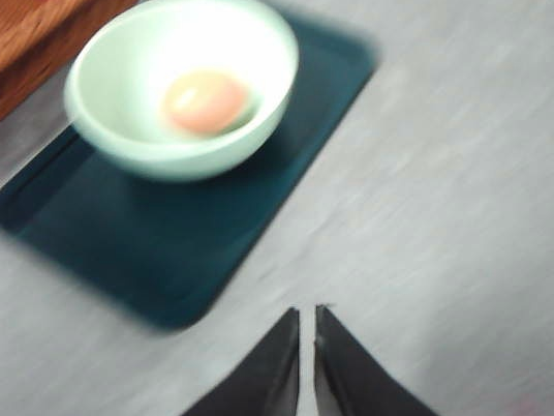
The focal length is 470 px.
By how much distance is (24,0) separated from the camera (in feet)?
1.35

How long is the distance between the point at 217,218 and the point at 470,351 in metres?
0.17

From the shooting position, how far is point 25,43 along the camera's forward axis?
31.2 cm

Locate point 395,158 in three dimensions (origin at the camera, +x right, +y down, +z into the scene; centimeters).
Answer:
(8.5, -3.5, 33.0)

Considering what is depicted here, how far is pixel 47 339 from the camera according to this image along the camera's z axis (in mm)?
271

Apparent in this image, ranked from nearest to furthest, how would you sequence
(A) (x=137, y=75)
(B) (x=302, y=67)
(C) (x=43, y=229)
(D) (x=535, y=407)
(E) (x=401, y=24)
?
(D) (x=535, y=407)
(C) (x=43, y=229)
(A) (x=137, y=75)
(B) (x=302, y=67)
(E) (x=401, y=24)

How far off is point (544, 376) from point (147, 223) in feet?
0.82

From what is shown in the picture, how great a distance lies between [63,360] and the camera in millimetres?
265

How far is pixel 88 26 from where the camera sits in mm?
378

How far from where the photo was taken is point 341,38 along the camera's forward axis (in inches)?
15.17

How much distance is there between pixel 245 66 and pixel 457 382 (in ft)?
0.78

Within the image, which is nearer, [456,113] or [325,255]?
[325,255]

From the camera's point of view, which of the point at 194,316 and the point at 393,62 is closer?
the point at 194,316

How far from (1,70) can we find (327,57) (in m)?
0.23

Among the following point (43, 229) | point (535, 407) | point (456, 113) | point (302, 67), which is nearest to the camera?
point (535, 407)

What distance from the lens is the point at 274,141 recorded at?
33.7 cm

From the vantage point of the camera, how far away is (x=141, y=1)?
429 mm

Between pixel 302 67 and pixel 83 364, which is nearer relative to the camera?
pixel 83 364

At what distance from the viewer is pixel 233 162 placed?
11.28 inches

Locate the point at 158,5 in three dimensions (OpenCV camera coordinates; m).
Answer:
(-0.078, -0.135, 0.319)

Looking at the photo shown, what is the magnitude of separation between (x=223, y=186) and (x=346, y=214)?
0.09 meters

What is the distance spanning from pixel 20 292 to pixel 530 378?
11.64 inches

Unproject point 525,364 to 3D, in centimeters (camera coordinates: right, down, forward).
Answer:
(13.8, 8.7, 25.3)
